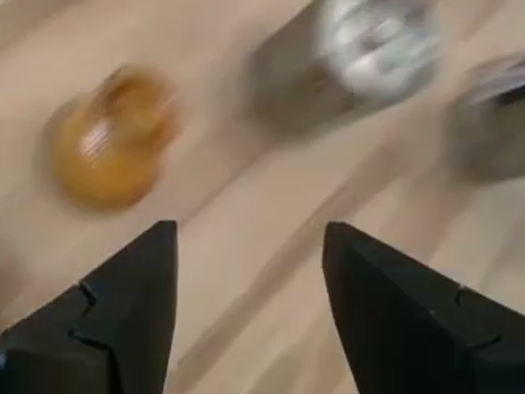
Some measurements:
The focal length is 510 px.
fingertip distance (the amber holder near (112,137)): 13.2 cm
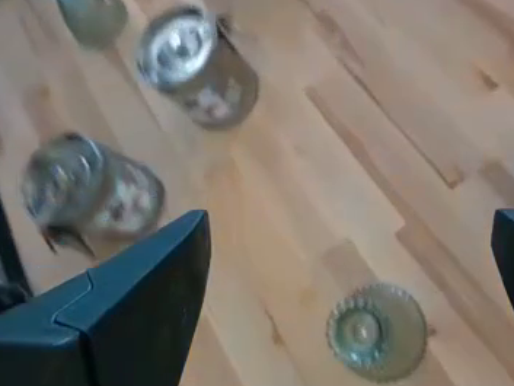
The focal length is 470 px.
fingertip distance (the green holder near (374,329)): 18.7 cm
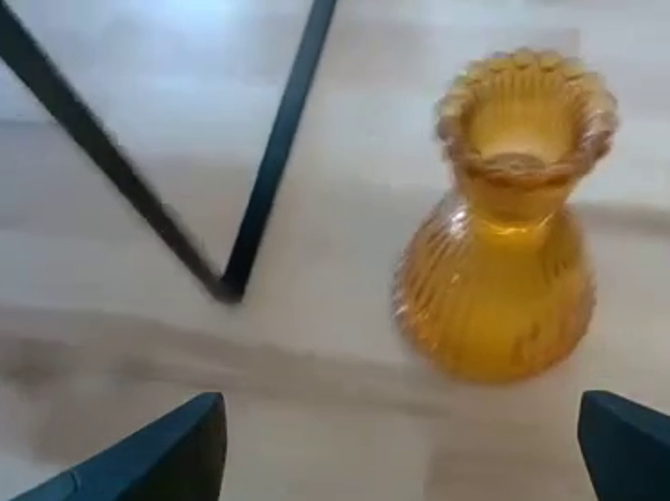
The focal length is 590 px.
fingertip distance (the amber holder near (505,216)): 6.1 cm
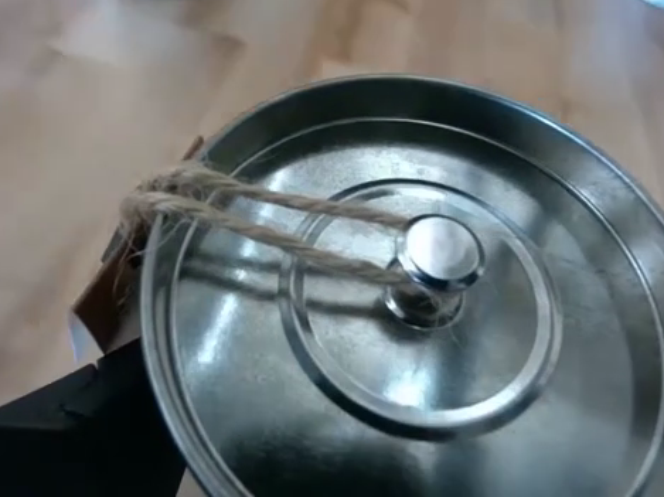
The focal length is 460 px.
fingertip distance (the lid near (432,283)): 3.1 cm
